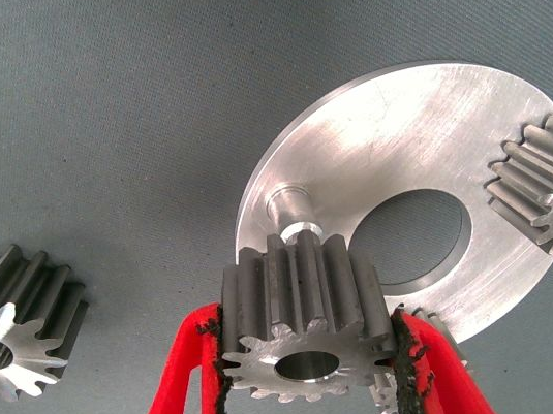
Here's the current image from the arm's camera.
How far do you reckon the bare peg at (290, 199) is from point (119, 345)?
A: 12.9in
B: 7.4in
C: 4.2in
C: 4.2in
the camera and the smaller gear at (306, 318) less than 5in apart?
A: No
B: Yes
B: Yes
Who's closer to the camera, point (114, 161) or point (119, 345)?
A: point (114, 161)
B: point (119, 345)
A: point (114, 161)
